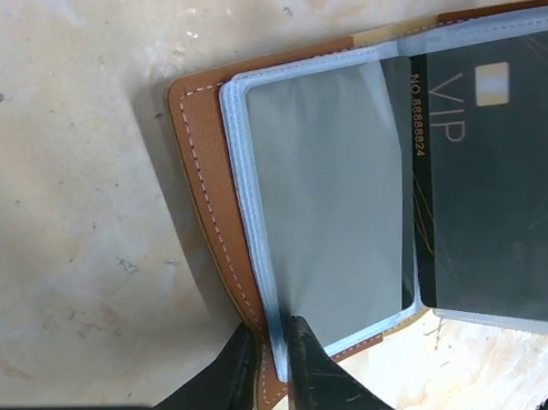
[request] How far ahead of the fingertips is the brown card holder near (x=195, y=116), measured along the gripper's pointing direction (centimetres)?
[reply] About 2.5cm.
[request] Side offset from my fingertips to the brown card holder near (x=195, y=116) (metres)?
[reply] Around 0.020m left.
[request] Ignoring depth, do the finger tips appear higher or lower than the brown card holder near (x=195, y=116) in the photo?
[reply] In the photo, the finger tips appear lower than the brown card holder near (x=195, y=116).
